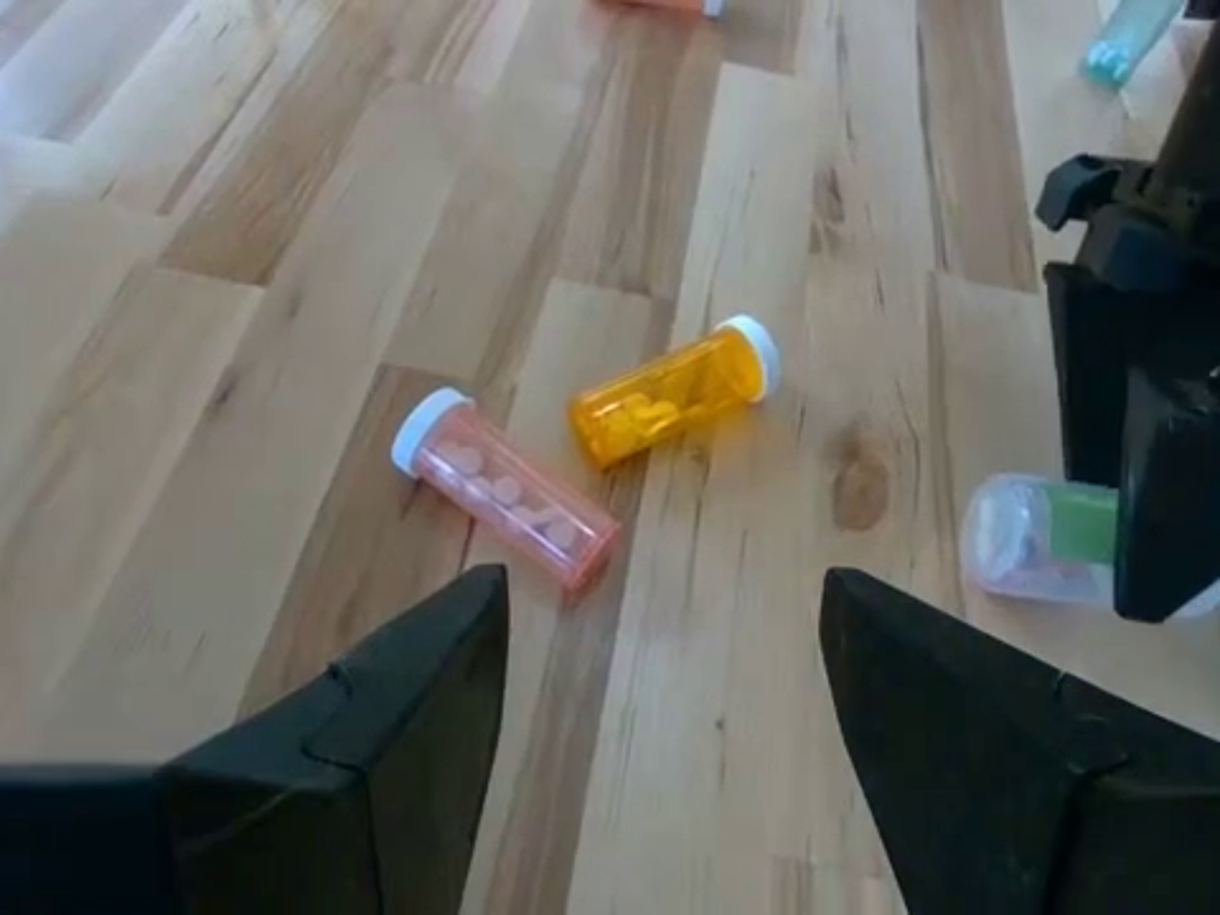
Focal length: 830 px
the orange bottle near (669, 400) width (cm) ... 2
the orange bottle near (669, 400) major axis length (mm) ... 66
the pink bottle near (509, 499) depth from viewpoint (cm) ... 23
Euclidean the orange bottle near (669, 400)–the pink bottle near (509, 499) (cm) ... 6
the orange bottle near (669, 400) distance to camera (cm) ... 25
